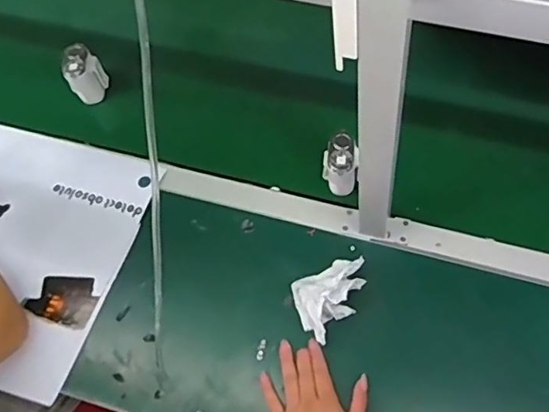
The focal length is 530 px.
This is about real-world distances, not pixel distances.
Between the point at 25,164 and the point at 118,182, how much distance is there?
16.8 cm

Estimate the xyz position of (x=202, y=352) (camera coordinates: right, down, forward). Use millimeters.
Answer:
(-92, 191, 740)

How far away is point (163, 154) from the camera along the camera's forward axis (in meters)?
0.88

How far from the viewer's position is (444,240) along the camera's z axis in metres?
0.75

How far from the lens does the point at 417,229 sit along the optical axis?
759 millimetres

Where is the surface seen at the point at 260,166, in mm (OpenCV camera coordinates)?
(-21, -64, 846)

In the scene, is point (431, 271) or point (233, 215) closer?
point (431, 271)

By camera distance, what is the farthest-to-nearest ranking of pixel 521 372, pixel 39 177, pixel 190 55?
pixel 190 55 > pixel 39 177 > pixel 521 372

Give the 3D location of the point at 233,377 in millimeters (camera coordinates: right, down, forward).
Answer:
(-50, 218, 719)

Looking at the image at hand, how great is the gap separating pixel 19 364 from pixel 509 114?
802mm

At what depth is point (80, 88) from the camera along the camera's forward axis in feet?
2.96

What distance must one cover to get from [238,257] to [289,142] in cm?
19.9

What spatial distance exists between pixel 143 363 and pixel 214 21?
678 millimetres

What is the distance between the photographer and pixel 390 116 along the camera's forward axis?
0.48 metres

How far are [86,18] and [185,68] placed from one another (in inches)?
8.46

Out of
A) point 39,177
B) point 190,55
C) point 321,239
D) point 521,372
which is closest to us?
point 521,372

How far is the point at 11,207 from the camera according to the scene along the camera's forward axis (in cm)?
87.6

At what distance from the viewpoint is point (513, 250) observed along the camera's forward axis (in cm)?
71.9

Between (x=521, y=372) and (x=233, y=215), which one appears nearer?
(x=521, y=372)

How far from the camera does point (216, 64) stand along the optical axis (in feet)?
3.16

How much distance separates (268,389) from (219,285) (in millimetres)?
156

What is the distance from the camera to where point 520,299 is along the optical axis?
0.70 m

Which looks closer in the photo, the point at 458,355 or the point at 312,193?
the point at 458,355
